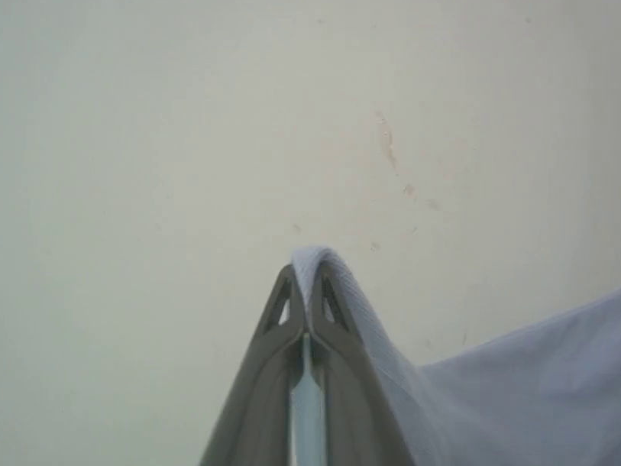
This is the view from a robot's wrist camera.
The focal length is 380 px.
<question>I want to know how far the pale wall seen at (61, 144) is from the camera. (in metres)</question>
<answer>The pale wall seen at (61, 144) has a depth from the camera of 0.498m.</answer>
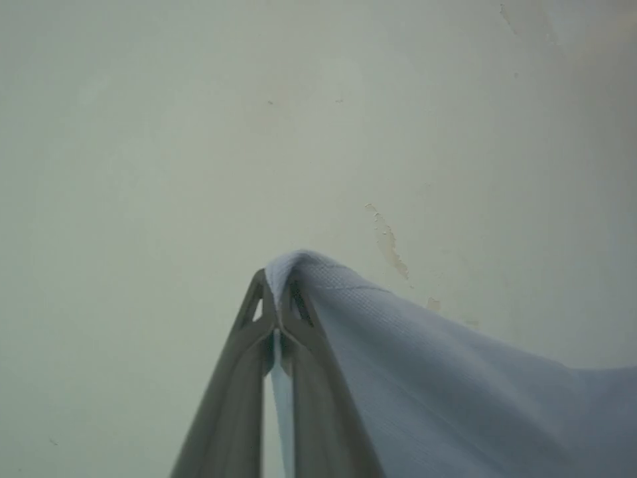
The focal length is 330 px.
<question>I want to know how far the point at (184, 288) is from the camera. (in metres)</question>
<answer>The point at (184, 288) has a depth from the camera of 0.295m.</answer>
